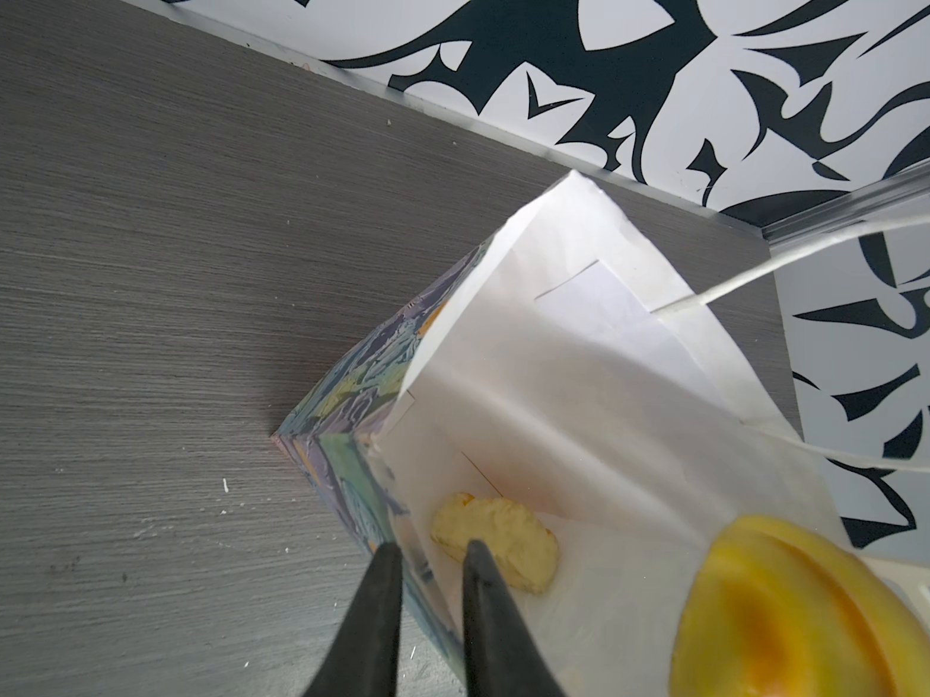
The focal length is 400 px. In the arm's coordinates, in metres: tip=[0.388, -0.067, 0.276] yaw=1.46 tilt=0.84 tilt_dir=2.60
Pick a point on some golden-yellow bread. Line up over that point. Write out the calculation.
Golden-yellow bread: pixel (499, 522)
Going straight down, the gripper lands at: (411, 565)
Error right in the image: about 0.118 m
Error up in the image: about -0.011 m (measured parallel to the ground, though from here the point appears above the landing spot)
Image right, in the arm's axes = (cos(yaw), sin(yaw)) = (cos(1.46), sin(1.46)) = (0.111, 0.994)
Image up, in the arm's axes = (-sin(yaw), cos(yaw)) = (-0.994, 0.111)
Move = error right * image right + error up * image up = 0.118 * (0.111, 0.994) + (-0.011) * (-0.994, 0.111) = (0.024, 0.116) m
Goal = tip + move = (0.388, -0.067) + (0.024, 0.116) = (0.412, 0.049) m
Distance to move = sqrt(0.024^2 + 0.116^2) = 0.118 m
Already lined up (within 0.02 m)? 0.118 >= 0.02, so no
